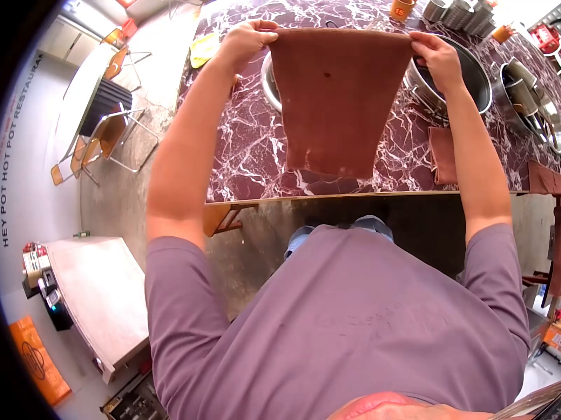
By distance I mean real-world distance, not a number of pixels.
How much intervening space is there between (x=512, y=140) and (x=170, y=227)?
1.178 meters

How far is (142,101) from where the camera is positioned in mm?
1718

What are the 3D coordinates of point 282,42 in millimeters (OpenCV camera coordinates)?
(-13, -303, 302)

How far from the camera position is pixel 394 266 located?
12.16 inches

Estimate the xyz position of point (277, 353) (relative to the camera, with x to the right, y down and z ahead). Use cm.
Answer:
(-1.0, 15.2, 19.2)

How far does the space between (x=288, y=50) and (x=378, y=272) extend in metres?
0.426

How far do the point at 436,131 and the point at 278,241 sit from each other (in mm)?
1174

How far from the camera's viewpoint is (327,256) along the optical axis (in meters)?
0.344

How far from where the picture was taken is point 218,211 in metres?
1.046

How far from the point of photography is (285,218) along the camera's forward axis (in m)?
1.453

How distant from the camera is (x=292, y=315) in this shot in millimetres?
241

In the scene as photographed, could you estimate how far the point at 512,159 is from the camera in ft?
1.532

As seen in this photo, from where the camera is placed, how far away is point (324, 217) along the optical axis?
4.458 ft

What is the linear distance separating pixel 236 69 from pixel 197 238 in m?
0.253

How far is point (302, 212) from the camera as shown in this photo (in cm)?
143.4

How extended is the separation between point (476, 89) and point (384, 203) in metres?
0.943

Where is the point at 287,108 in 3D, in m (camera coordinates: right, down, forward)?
(0.010, -0.244, 0.478)
